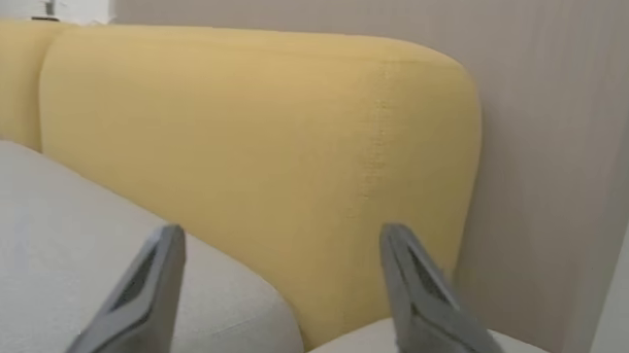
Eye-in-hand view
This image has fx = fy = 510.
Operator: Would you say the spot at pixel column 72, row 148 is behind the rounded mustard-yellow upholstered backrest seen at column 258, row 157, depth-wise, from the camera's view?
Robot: yep
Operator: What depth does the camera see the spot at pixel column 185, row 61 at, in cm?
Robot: The spot at pixel column 185, row 61 sits about 90.1cm away.
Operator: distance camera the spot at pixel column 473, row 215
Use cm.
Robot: Roughly 88.2cm.
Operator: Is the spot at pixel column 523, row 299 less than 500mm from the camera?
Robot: nope
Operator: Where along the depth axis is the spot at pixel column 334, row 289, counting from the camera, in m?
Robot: Somewhere near 0.689m.
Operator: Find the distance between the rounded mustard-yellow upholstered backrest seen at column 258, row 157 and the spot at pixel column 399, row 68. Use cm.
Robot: The distance is about 24.0cm.
